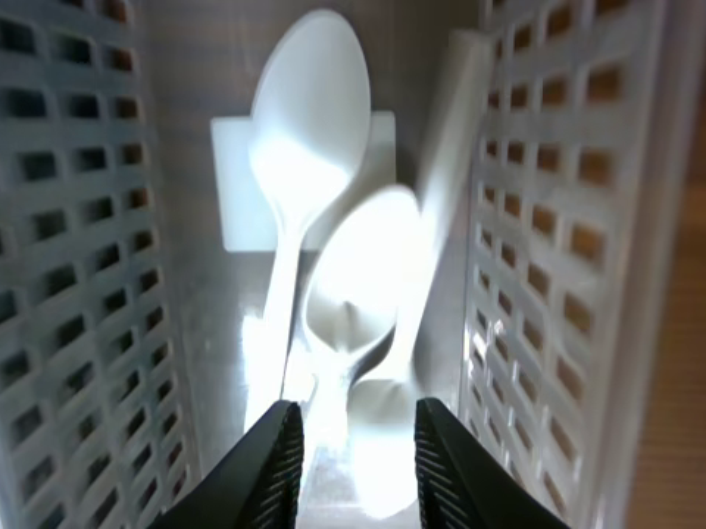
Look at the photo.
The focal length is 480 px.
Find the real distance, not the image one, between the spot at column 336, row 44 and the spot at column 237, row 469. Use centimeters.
Approx. 12.5 cm.

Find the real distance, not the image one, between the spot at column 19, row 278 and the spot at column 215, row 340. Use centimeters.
Approx. 8.5 cm.

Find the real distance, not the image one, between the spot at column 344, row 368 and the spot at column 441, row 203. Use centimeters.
Approx. 6.3 cm.

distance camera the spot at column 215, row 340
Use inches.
Approx. 6.9 in.

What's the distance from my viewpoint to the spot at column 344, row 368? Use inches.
Approx. 6.3 in.

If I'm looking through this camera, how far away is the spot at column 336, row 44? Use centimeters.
Approx. 14.5 cm.

